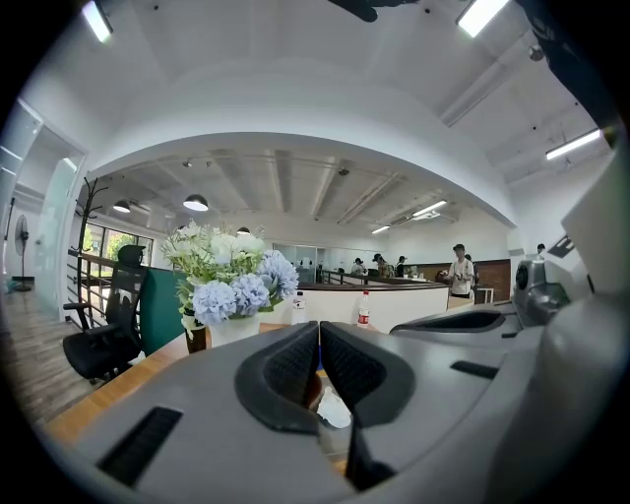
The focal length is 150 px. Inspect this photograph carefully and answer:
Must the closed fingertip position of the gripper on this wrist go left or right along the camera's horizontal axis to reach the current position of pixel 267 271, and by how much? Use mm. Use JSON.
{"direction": "left", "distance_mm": 67}

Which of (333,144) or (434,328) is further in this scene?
(333,144)

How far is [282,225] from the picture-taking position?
5.454 m

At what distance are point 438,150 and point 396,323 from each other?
2.047 meters

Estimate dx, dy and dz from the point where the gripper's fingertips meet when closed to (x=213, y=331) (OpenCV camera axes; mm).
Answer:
(-131, 44, 37)

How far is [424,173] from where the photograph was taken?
4.126 ft

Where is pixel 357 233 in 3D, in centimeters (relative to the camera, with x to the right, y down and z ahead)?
(166.9, -65.6, 554.7)

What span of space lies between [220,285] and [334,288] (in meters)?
0.825

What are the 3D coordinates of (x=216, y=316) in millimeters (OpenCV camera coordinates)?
(-85, 57, 109)

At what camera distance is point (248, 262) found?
17.0 centimetres

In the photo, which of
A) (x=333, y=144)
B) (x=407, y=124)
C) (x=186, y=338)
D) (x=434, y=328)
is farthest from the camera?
(x=407, y=124)

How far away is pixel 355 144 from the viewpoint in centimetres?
107.9

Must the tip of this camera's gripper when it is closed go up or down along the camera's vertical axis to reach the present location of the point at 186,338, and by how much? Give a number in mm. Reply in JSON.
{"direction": "down", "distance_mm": 253}

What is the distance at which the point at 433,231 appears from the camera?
405.6 centimetres

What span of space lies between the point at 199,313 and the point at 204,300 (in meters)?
0.013

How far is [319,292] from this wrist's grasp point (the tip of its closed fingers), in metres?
0.781

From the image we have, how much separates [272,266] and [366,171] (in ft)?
11.516

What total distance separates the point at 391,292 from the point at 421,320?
0.944 metres

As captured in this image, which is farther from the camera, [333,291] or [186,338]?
[333,291]

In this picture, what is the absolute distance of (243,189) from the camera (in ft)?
13.306

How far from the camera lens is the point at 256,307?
141 mm

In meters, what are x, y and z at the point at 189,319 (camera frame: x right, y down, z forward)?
(-0.409, 0.226, 0.375)

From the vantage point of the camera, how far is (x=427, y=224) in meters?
4.270

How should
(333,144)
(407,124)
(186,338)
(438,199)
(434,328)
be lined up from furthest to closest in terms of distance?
(438,199) → (407,124) → (333,144) → (186,338) → (434,328)

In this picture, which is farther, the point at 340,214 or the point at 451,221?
the point at 340,214

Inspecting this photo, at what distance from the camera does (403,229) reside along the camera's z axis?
5151 mm

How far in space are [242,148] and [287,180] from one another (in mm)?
2798
